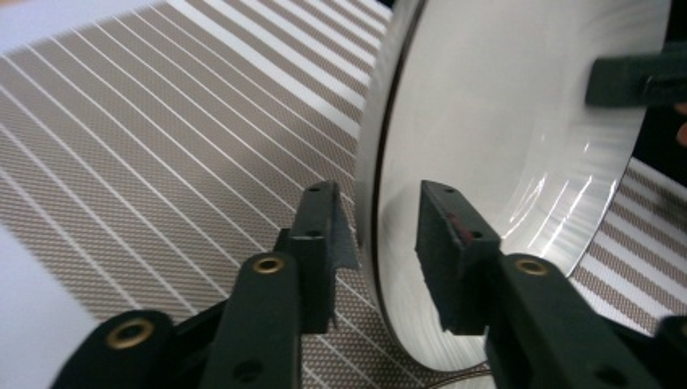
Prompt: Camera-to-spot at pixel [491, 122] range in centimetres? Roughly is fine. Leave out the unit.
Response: 15

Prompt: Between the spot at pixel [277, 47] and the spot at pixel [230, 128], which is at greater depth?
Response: spot at pixel [277, 47]

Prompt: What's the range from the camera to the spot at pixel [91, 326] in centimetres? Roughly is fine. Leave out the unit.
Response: 13

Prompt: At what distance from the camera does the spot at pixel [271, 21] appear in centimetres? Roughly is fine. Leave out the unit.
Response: 26

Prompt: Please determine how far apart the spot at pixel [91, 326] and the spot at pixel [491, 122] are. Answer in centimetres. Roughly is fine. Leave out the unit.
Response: 18

